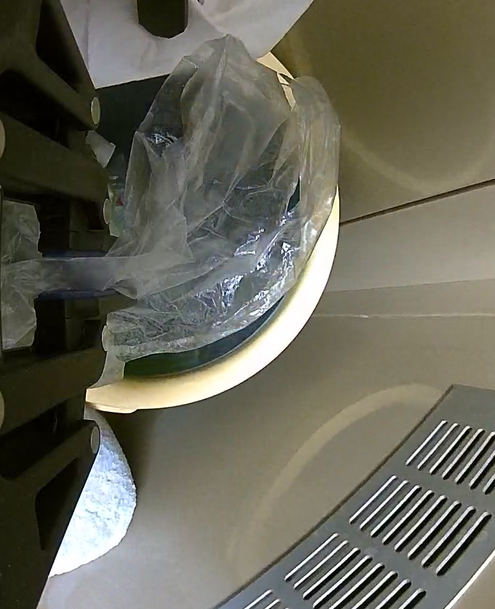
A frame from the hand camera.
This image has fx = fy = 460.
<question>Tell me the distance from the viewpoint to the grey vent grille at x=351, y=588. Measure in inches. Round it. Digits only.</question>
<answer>6</answer>
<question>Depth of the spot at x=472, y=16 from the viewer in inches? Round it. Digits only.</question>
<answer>7</answer>
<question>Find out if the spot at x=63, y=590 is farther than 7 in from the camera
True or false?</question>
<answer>true</answer>
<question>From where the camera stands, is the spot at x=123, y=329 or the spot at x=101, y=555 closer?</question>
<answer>spot at x=123, y=329</answer>
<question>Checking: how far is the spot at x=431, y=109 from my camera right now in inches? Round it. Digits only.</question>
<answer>10</answer>
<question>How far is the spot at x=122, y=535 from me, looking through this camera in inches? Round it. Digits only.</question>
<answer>10</answer>
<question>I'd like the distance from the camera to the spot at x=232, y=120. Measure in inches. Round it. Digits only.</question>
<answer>5</answer>
